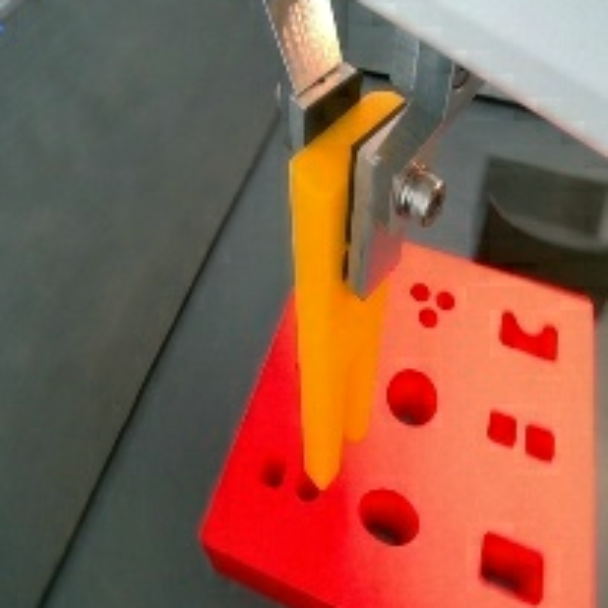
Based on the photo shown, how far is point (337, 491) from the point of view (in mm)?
293

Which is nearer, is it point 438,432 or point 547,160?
point 438,432

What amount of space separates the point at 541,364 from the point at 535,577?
115 millimetres

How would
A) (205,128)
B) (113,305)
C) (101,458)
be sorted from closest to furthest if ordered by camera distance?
(101,458), (113,305), (205,128)

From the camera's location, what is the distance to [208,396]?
38.9 cm

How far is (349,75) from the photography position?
0.442 ft

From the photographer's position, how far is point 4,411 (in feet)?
1.03

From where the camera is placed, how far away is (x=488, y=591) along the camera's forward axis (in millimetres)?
258

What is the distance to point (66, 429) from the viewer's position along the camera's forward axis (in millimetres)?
341

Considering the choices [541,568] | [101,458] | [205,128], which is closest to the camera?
[541,568]

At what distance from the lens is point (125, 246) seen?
0.40 meters

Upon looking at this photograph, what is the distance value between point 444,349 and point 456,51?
283 mm

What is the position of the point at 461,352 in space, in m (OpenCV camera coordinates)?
(0.117, 0.027, 0.339)

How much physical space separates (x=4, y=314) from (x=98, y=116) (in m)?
0.15

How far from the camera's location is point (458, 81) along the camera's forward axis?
100 millimetres

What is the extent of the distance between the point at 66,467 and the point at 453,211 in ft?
1.30

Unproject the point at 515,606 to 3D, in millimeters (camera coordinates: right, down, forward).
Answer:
(121, 130, 254)

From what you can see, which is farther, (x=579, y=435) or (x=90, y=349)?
(x=90, y=349)

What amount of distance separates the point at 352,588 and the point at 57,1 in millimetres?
417

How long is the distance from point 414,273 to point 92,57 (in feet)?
1.02

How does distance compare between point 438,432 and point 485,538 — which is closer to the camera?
point 485,538

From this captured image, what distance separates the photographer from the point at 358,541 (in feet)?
0.91

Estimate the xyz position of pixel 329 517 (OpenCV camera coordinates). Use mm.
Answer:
(16, 101, 285)
